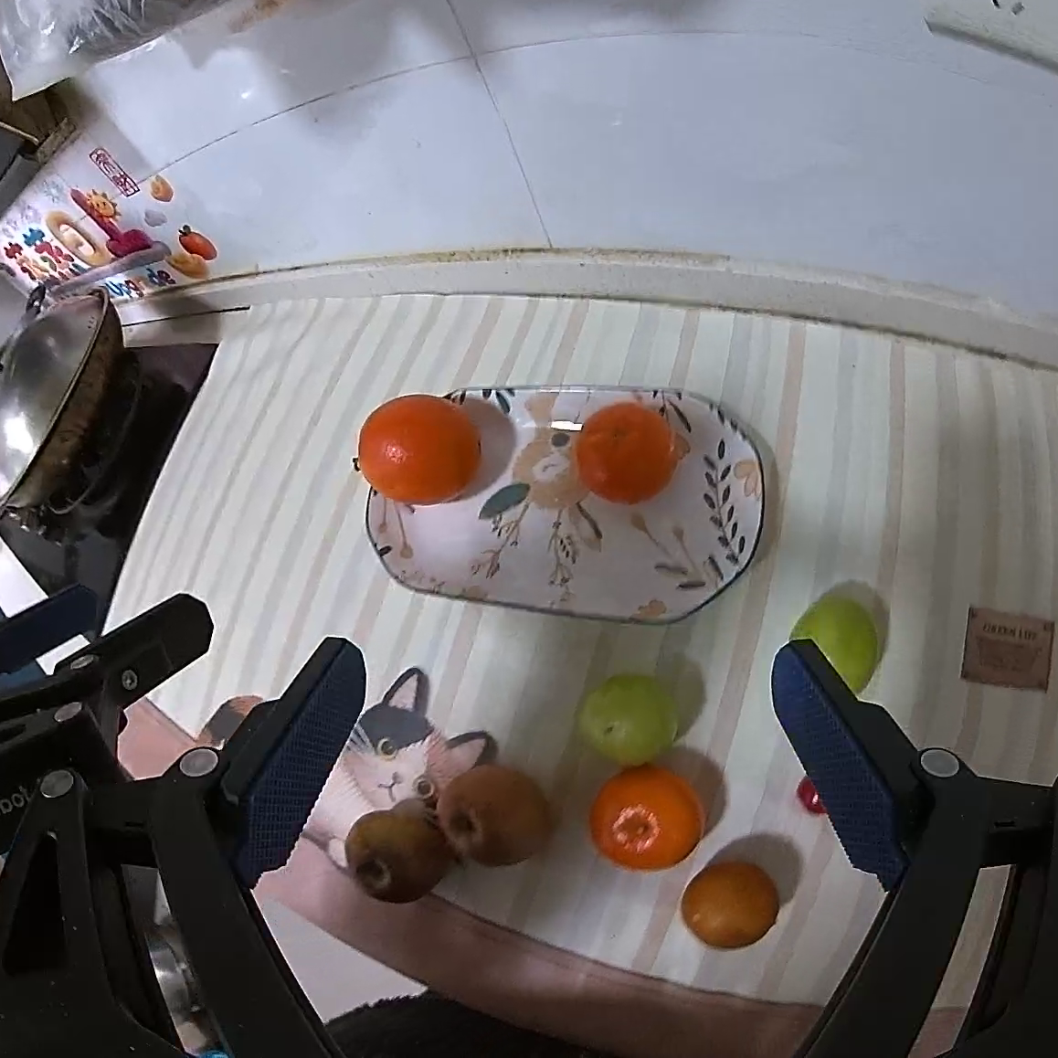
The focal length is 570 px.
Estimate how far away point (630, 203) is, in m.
0.37
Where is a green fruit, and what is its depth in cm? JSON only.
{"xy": [628, 717], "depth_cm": 27.1}
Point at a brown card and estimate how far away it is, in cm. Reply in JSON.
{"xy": [1009, 651], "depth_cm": 27.0}
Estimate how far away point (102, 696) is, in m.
0.09
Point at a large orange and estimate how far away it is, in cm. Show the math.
Position in the image: (420, 441)
Opposite edges: (358, 445), (479, 453)
Span in pixels = sqrt((479 - 358)**2 + (453 - 445)**2) = 121 px
Actual span ~ 8.2 cm
Distance from the camera = focal length * actual span / span in pixels = 570 * 8.2 / 121 = 38.6 cm
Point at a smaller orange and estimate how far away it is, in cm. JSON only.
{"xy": [649, 820], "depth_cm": 25.3}
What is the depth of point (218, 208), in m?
0.46
